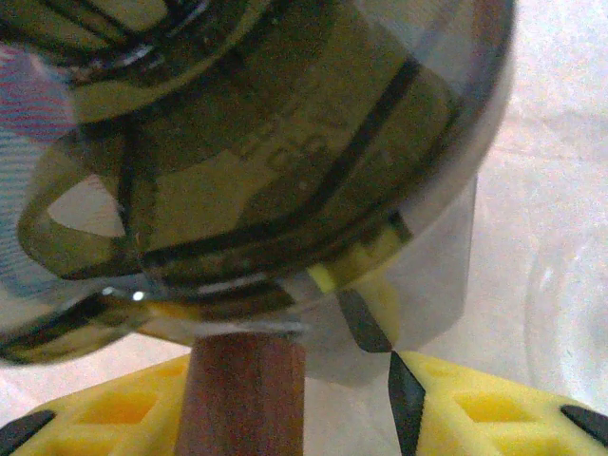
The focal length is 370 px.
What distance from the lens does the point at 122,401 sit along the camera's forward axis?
7.0 centimetres

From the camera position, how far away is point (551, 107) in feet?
0.420

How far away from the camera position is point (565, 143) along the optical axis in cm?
12.2

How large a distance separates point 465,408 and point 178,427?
0.053 m

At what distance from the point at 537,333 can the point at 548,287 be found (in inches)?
0.56

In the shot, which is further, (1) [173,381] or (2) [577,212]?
(2) [577,212]

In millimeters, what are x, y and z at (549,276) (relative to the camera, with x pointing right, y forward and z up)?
(73, 108, -14)

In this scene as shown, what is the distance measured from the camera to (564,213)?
0.372ft

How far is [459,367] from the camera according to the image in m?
0.079

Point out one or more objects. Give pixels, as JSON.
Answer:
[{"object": "smoky dripper", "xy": [256, 142]}]

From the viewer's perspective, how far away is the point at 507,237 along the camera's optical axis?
0.116m

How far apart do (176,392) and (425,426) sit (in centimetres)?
4.7

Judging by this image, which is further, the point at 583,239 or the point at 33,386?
the point at 33,386

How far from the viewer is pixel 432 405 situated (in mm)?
65

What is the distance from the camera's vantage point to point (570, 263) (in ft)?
0.353

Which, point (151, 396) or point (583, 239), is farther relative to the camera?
point (583, 239)

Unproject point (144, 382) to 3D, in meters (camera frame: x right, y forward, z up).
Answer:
(-0.030, 0.073, -0.030)

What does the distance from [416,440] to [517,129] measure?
108mm
